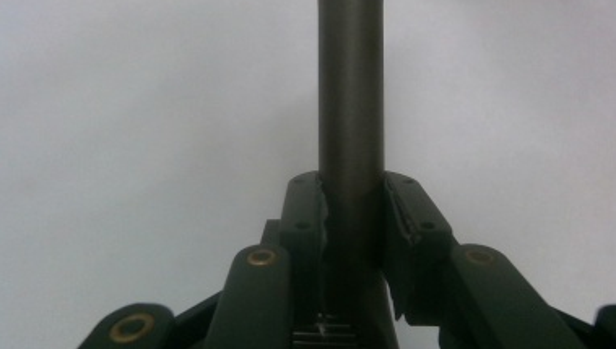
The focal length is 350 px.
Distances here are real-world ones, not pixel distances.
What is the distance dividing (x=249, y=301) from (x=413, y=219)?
38 millimetres

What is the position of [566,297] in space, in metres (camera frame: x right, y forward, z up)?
(0.120, 0.158, -0.057)

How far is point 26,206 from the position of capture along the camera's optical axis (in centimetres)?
14.5

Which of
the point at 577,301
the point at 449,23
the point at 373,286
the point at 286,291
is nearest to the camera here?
the point at 286,291

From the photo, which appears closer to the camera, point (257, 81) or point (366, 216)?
point (366, 216)

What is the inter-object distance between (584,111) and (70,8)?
26.9 cm

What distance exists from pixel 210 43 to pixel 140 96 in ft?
0.14

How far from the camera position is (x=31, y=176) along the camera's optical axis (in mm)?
148

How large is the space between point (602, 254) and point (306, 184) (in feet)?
0.55

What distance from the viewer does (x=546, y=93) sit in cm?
18.8

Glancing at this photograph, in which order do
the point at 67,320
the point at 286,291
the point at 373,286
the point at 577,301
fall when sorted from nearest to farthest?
1. the point at 286,291
2. the point at 373,286
3. the point at 67,320
4. the point at 577,301

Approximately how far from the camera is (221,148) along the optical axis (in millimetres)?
160

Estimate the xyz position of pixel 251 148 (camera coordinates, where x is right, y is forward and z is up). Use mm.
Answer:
(-26, 162, 12)

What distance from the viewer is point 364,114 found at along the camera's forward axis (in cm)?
7.8

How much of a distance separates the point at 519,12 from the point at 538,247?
13.5 cm

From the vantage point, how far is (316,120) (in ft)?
0.55

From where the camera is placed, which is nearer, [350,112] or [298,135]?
[350,112]

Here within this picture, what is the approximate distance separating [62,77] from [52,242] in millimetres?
75

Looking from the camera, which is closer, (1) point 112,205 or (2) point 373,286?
(2) point 373,286

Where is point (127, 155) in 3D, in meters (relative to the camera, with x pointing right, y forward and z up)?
(-0.079, 0.155, 0.009)

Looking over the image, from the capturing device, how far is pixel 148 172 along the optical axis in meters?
0.15

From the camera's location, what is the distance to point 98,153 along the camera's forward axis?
0.15 metres

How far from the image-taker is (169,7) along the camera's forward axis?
0.18 meters
